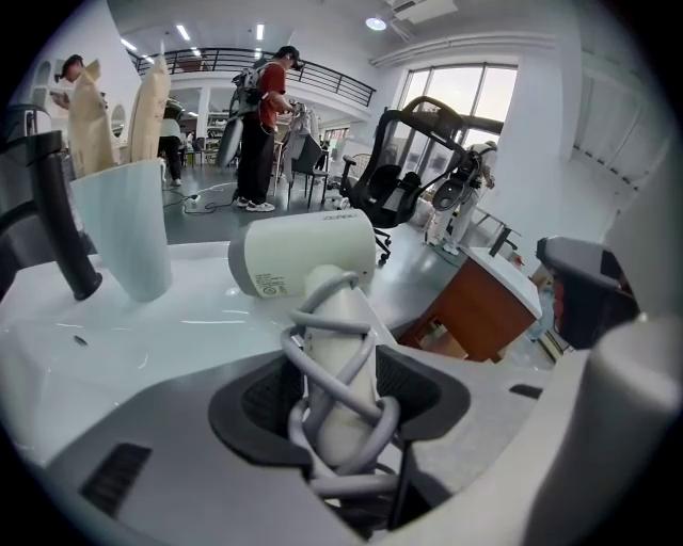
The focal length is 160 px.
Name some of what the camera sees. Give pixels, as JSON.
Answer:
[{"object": "railed gallery", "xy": [212, 55]}]

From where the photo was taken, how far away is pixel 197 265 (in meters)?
0.153

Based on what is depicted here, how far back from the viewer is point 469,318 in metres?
0.602

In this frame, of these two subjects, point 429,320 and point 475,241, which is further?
point 475,241

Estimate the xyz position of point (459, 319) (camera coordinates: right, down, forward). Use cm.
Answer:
(57.2, 23.6, 64.3)

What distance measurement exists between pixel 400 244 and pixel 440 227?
0.809m

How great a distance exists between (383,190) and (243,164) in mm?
1208

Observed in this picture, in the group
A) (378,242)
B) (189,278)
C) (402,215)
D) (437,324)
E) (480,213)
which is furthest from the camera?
(480,213)

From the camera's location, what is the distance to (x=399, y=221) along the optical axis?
1.044 metres

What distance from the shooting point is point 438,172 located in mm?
778

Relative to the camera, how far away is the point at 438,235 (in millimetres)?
2021

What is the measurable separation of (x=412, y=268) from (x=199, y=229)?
178.7cm

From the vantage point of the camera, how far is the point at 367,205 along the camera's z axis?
3.267ft

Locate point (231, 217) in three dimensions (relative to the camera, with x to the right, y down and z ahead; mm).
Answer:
(-955, -469, 1225)

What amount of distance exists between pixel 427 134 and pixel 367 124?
575.8cm

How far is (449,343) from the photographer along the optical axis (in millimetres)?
685

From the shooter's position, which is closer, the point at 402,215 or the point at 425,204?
the point at 402,215

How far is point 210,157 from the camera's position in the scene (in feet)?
9.892
